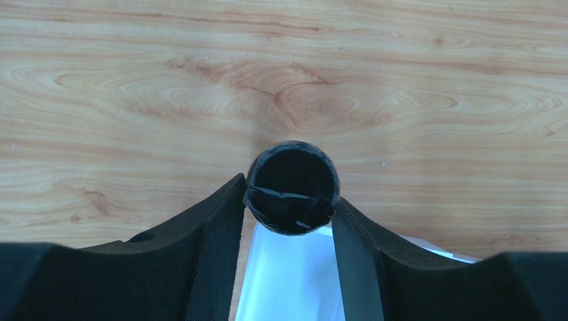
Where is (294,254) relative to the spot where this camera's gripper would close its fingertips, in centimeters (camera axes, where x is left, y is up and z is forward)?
(-0.5, -5.2, 7.6)

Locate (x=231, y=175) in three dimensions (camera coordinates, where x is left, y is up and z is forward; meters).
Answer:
(0.045, -0.009, 0.226)

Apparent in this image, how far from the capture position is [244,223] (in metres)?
0.226

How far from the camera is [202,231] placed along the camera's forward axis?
0.291ft

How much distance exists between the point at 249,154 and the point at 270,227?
0.113 meters

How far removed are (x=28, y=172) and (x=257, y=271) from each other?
7.42 inches

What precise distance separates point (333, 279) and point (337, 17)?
0.210m

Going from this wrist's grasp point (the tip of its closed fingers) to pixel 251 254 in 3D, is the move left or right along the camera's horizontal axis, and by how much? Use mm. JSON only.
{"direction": "left", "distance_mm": 28}

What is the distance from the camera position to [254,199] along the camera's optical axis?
11.9cm

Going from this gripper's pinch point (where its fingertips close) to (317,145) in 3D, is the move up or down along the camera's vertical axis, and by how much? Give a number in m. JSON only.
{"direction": "up", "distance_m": 0.033}

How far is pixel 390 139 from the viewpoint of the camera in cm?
23.5

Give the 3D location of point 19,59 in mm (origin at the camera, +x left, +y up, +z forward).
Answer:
(204, 79, 216)

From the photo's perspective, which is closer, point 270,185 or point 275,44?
point 270,185

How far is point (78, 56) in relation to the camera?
0.720 feet

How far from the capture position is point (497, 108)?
242 millimetres

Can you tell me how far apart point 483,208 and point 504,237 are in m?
0.030

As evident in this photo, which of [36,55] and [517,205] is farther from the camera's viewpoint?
[517,205]

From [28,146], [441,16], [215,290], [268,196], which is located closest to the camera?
[215,290]

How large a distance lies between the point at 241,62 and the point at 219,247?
173 mm

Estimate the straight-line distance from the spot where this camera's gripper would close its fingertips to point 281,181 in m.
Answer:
0.031

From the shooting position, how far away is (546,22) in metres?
0.246

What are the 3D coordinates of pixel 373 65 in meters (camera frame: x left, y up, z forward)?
(-0.069, 0.080, 0.235)

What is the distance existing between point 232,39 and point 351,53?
96 mm

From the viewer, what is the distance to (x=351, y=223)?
103mm

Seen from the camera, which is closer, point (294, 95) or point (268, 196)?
point (268, 196)

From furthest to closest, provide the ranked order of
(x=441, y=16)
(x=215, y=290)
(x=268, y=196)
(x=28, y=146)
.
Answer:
(x=441, y=16)
(x=28, y=146)
(x=268, y=196)
(x=215, y=290)

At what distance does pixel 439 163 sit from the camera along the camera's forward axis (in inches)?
9.34
